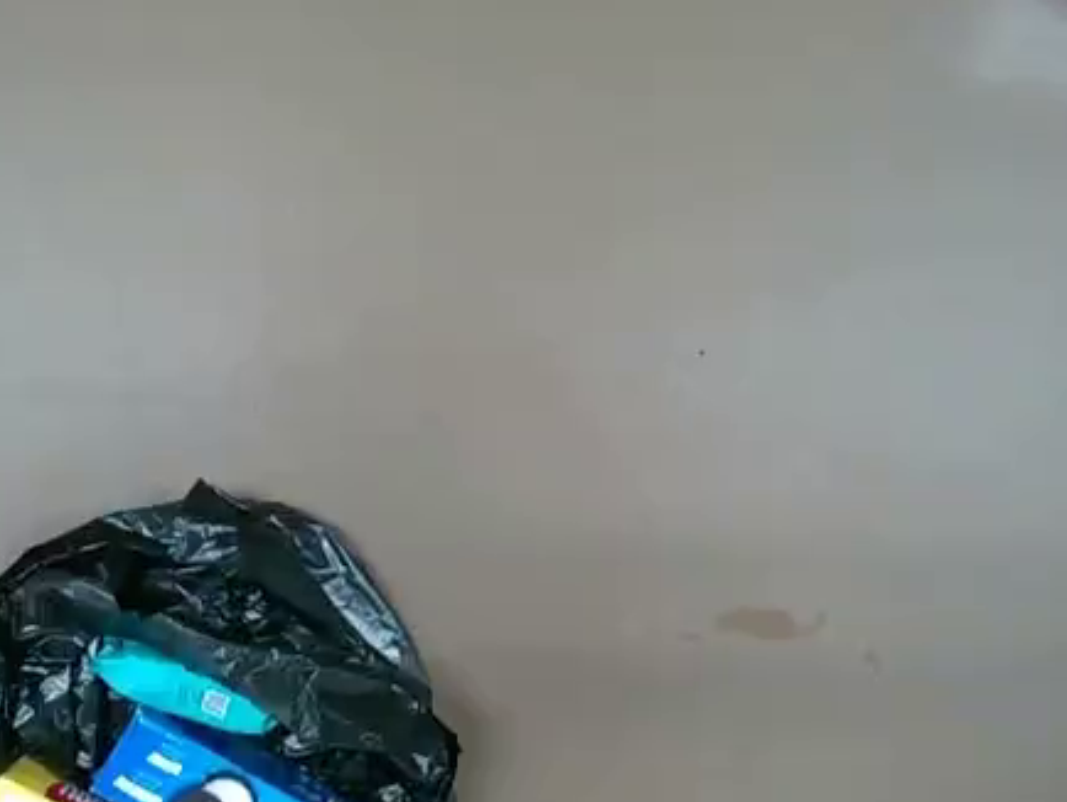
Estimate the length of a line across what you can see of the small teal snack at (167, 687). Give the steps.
Physical size ≈ 11.4 cm
Endpoints: (97, 652), (262, 735)
Size in the image = √((262 - 97)² + (735 - 652)²) = 185 px
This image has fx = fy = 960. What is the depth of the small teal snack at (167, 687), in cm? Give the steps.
Depth = focal length × physical size / size in the image = 960 × 11.4 / 185 = 59.2 cm
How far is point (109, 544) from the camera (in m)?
0.557
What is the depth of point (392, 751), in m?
0.553
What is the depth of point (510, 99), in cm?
61.6
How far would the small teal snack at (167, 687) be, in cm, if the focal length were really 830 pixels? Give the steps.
Depth = focal length × physical size / size in the image = 830 × 11.4 / 185 = 51.1 cm
